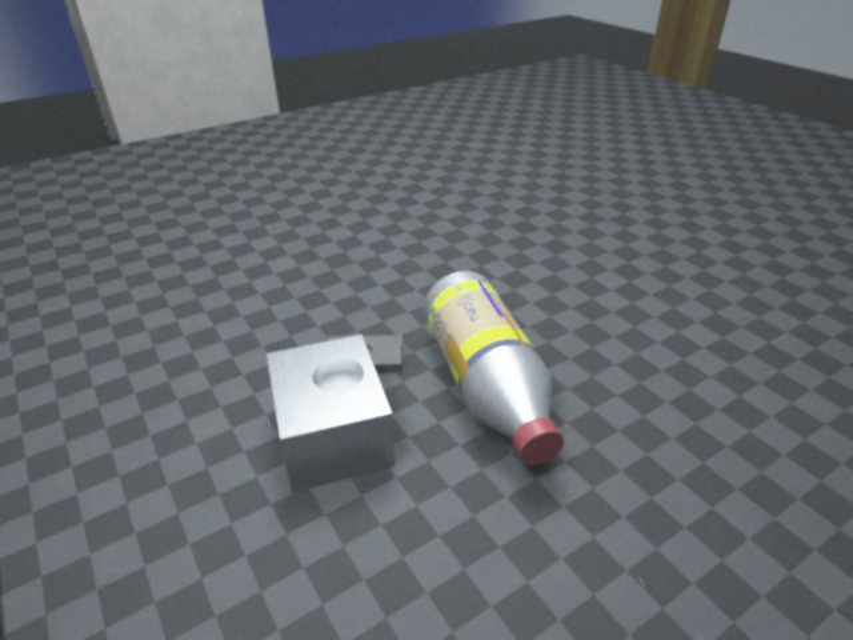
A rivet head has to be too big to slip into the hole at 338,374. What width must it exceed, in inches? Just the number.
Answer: 1.4
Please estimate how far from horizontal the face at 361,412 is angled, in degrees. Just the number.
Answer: 2
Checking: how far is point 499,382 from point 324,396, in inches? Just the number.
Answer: 4.5
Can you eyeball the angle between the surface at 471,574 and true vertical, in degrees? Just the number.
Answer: 90
